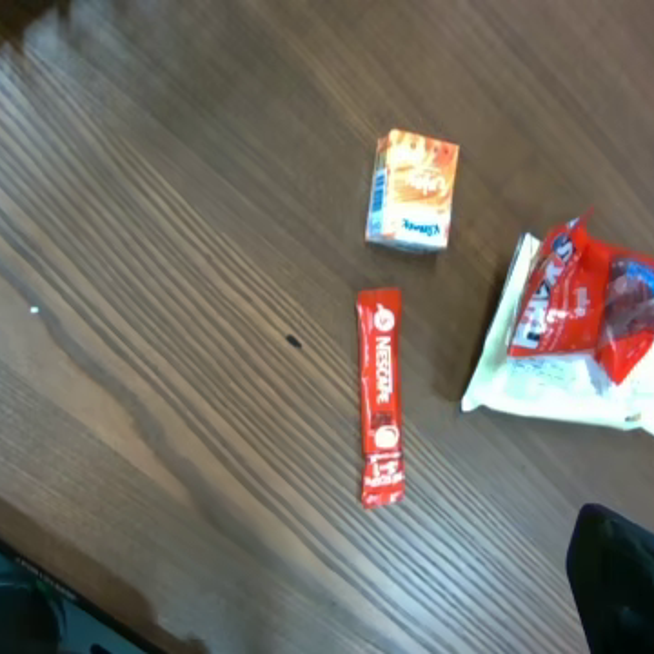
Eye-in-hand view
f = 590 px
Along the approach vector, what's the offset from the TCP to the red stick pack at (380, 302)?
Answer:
30.9 cm
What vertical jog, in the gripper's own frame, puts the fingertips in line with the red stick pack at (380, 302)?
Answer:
down: 9.3 cm
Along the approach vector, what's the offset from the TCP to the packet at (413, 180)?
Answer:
32.9 cm
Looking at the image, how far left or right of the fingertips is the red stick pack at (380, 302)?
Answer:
right: 7.4 cm
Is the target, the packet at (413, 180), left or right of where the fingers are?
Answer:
right
